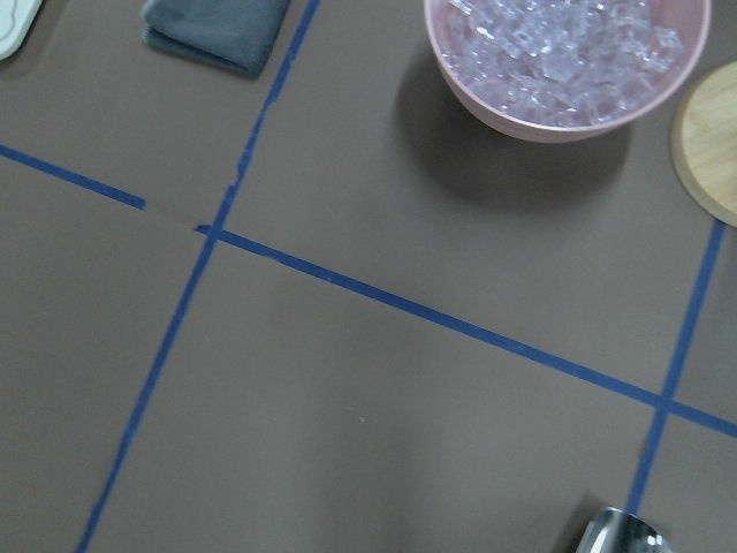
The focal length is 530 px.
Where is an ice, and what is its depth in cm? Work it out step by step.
Location: (554, 62)
Edge pixels: (443, 63), (675, 63)
Apparent size = 675 - 443 = 232 px
Real size ≈ 17.0 cm
Distance = focal length × real size / apparent size = 530 × 17.0 / 232 = 38.8 cm
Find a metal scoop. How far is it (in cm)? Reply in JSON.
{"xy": [615, 530], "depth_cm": 40.2}
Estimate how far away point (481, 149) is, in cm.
46.9
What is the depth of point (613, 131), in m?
0.462
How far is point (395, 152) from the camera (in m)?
0.474
